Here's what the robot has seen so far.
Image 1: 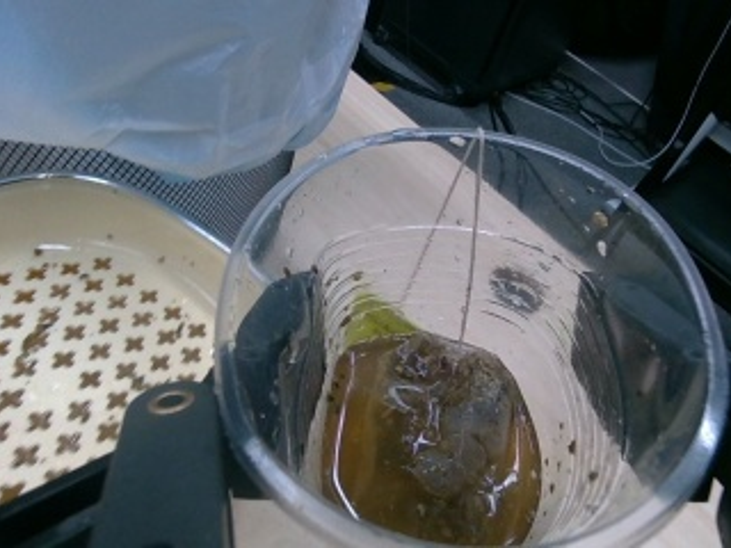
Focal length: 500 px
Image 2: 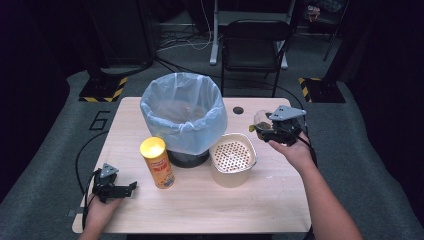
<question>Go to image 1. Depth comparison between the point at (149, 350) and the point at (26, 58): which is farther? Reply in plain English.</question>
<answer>From the camera's viewpoint, the farther of the point at (149, 350) and the point at (26, 58) is the point at (149, 350).</answer>
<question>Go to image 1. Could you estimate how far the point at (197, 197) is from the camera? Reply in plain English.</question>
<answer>The point at (197, 197) is at a depth of 9.1 in.</answer>
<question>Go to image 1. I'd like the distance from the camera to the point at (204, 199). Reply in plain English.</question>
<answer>The camera sees the point at (204, 199) at a depth of 9.3 in.</answer>
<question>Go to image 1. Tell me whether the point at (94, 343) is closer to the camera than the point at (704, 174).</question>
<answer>yes</answer>
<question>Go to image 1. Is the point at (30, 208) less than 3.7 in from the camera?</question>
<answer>no</answer>
